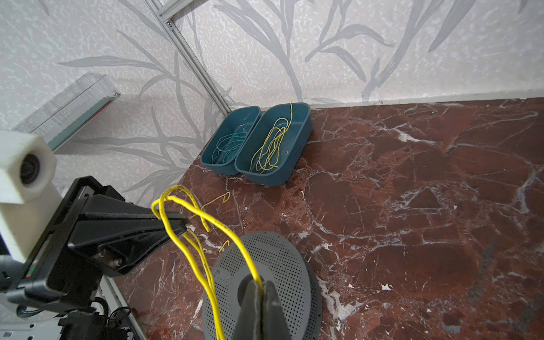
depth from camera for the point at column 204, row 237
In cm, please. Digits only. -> 53.6
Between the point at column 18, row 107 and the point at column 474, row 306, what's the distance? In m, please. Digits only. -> 0.968
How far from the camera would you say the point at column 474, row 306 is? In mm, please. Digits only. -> 275
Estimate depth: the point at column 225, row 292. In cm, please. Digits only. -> 34.9
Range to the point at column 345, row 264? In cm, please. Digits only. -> 36.2
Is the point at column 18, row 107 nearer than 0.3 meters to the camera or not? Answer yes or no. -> No
